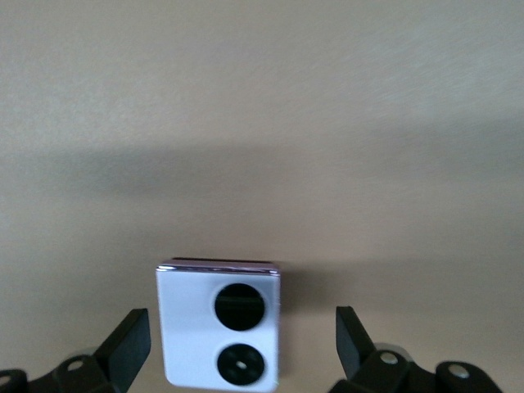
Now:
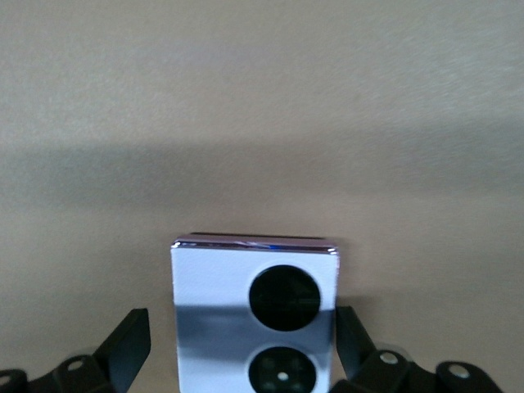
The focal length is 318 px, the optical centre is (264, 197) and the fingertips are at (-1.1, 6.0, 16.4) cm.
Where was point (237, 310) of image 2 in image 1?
[205, 317]
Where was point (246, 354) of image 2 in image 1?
[213, 349]
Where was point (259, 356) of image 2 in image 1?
[223, 351]
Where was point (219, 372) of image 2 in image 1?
[194, 363]
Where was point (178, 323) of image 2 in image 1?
[163, 327]
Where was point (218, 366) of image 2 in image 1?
[193, 358]
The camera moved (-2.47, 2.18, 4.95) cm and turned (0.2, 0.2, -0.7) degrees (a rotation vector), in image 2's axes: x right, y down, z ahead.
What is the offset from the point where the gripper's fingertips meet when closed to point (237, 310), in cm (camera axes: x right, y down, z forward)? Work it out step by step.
Match in image 1: (205, 317)
Lens distortion: small
Corrected for the turn = (205, 317) rotated by (-0.2, -0.2, 0.7) degrees = (202, 318)
Parallax in x = 202 - 237 = -35 px
Pixels from centre = 202 - 264 = -62 px
Depth = (focal length · move right - pixels from centre · move ahead) / parallax = (318 · (-2.47) - (-62) · 4.95) / (-35) = (-785.46 - (-306.9)) / (-35) = -478.56 / (-35) = 13.7 cm
Right of the camera = (x - centre x) · depth / focal length = (237 - 264) · 13.7 / 318 = -1.2 cm
Down from the camera = (y - centre y) · depth / focal length = (310 - 197) · 13.7 / 318 = 4.9 cm
From the fingertips = (right, down, depth) - fingertips = (-1.2, 4.9, 13.7) - (-1.1, 6.0, 16.4) = (-0.1, -1.1, -2.7) cm
Between the fingers? maybe
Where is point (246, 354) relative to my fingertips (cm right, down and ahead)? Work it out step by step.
Match in image 1: (213, 349)
Lens distortion: small
Corrected for the turn = (213, 349) rotated by (-0.2, -0.2, 0.7) degrees = (210, 350)
Parallax in x = 210 - 246 = -36 px
Pixels from centre = 210 - 264 = -54 px
Depth = (focal length · move right - pixels from centre · move ahead) / parallax = (318 · (-2.47) - (-54) · 4.95) / (-36) = (-785.46 - (-267.3)) / (-36) = -518.16 / (-36) = 14.4 cm
Right of the camera = (x - centre x) · depth / focal length = (246 - 264) · 14.4 / 318 = -0.8 cm
Down from the camera = (y - centre y) · depth / focal length = (354 - 197) · 14.4 / 318 = 7.1 cm
From the fingertips = (right, down, depth) - fingertips = (-0.8, 7.1, 14.4) - (-1.1, 6.0, 16.4) = (0.3, 1.1, -2.0) cm
Between the fingers? yes
